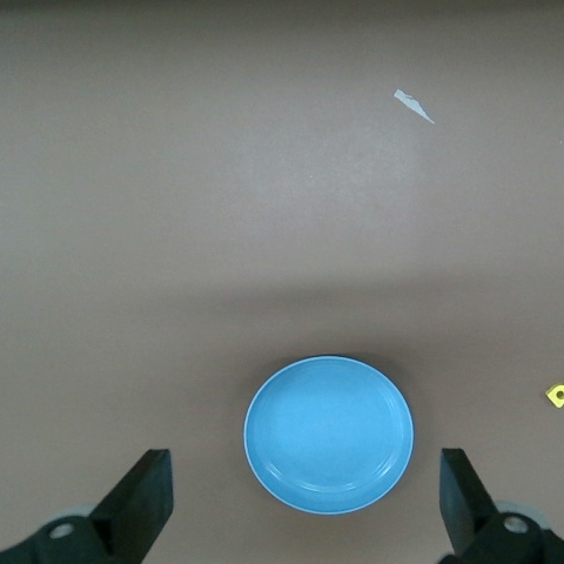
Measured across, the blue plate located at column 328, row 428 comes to 7.8 inches.
